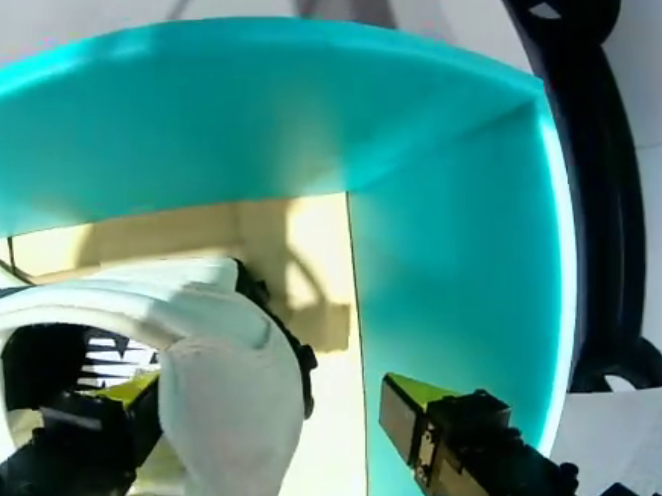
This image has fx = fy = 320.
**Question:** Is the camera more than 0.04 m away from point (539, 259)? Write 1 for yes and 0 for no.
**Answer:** 1

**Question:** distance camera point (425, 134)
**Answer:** It's roughly 9.4 cm from the lens.

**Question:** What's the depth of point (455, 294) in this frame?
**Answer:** Roughly 10.9 cm.

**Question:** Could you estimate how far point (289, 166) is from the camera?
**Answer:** About 11.6 cm from the camera.

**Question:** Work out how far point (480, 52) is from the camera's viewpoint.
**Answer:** About 25.1 cm from the camera.

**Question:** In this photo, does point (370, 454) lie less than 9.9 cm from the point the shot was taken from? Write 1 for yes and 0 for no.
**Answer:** 0

